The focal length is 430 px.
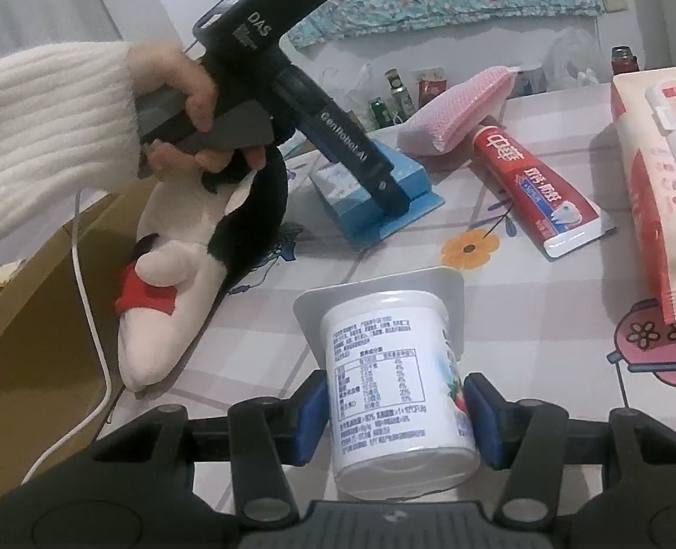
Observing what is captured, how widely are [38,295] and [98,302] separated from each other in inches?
2.35

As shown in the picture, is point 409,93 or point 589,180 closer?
point 589,180

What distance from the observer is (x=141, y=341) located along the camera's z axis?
0.296 metres

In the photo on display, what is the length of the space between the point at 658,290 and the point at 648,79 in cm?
16.6

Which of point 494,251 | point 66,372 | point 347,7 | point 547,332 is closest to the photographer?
point 547,332

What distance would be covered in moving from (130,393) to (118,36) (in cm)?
158.2

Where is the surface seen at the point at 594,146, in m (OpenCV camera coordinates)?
(0.194, -0.100, 0.281)

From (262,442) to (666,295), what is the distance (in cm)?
16.3

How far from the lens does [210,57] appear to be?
0.248m

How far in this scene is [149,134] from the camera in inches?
10.56

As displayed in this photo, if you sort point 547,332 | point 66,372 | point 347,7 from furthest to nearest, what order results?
point 347,7 → point 66,372 → point 547,332

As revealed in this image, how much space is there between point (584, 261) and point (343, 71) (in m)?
1.753

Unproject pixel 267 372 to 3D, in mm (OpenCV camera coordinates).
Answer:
(-46, 62, 272)

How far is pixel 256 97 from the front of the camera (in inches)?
10.58

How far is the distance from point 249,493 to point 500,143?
30.5cm

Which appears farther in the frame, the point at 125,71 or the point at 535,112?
the point at 535,112

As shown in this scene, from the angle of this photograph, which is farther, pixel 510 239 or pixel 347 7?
pixel 347 7

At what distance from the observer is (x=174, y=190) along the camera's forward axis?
321mm

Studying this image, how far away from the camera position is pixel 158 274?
297mm

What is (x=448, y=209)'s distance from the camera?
30.7 centimetres

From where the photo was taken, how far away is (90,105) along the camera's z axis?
0.221 metres

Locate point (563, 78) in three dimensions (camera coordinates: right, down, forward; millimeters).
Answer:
(766, -696, 1254)

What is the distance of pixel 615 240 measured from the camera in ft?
0.689
